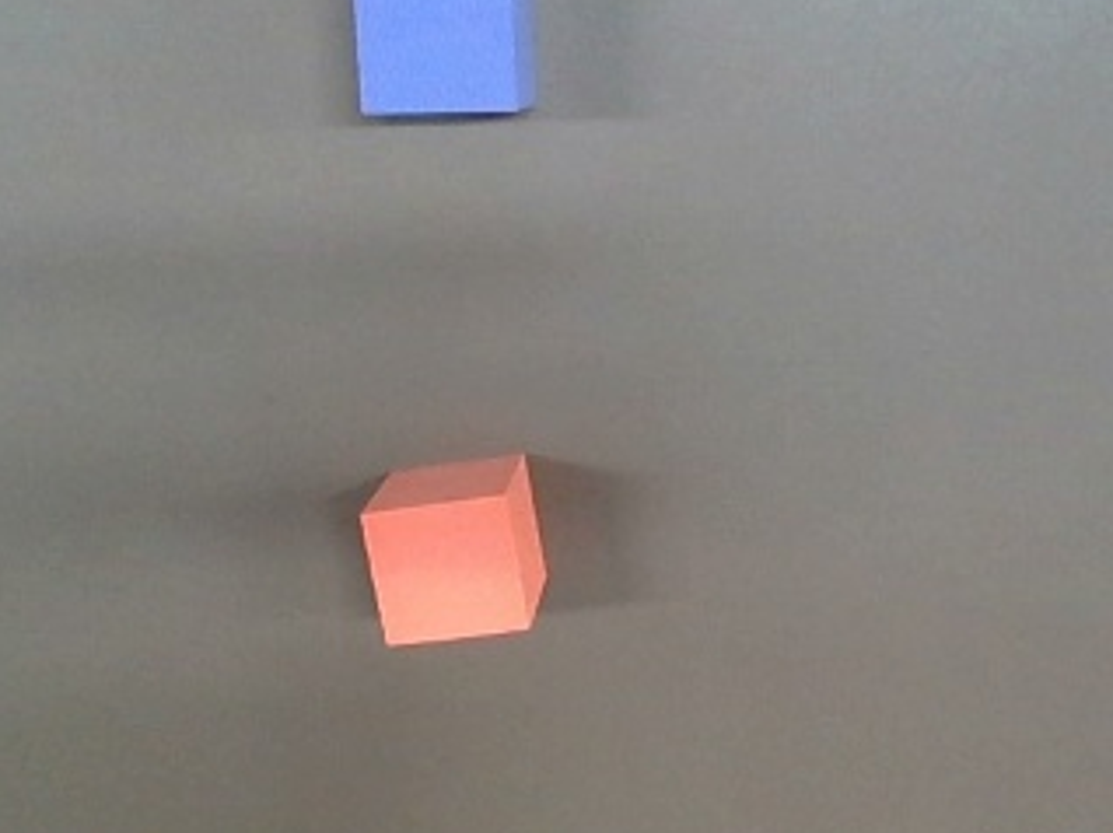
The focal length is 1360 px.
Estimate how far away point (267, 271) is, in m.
0.59
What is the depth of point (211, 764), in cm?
65.6
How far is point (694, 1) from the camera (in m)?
0.56
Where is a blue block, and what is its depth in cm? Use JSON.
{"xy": [442, 19], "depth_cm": 50.7}
